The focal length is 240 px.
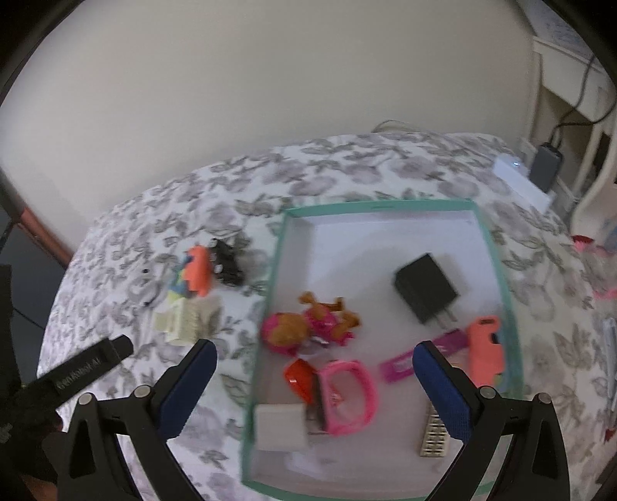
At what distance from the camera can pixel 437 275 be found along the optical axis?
0.191 metres

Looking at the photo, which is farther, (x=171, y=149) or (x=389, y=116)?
(x=171, y=149)

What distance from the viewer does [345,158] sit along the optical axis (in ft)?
1.185

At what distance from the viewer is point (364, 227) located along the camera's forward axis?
0.272m

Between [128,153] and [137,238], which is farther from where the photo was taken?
[128,153]

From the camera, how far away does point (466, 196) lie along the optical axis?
26.8 cm

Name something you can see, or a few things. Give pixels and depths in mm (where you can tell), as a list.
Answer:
- teal-rimmed tray [468,247]: 227 mm
- white power strip [521,185]

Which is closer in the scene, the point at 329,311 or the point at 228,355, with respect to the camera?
the point at 329,311

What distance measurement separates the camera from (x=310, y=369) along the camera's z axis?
7.33 inches

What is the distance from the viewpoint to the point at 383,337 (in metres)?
0.203

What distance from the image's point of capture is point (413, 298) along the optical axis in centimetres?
19.2

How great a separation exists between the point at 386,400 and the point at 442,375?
0.118 metres

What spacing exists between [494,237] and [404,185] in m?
0.144

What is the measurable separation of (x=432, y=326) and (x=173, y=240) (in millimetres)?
400

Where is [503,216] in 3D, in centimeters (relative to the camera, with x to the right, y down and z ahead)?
(25.7, -7.5, 23.8)

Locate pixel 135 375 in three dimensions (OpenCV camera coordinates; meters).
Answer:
(-0.243, 0.142, 0.236)

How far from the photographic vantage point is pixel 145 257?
359 mm

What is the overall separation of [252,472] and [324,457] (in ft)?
0.213
